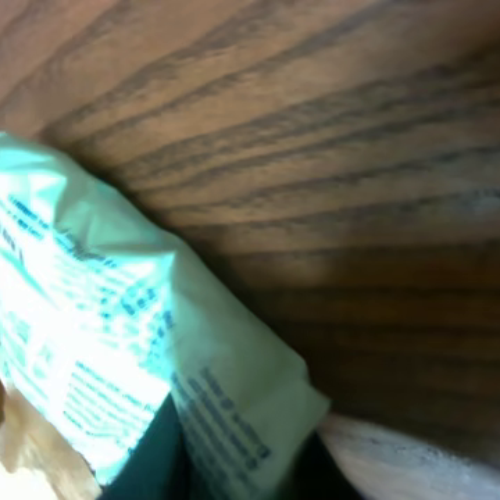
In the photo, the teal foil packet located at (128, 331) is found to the left of the gripper.
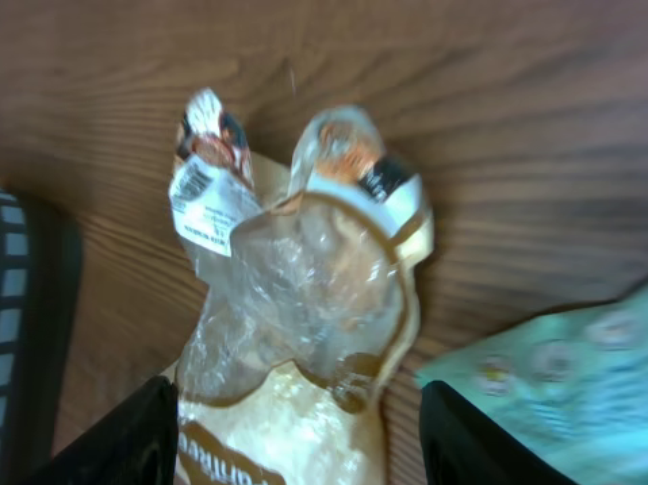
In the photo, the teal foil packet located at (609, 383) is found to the right of the gripper.
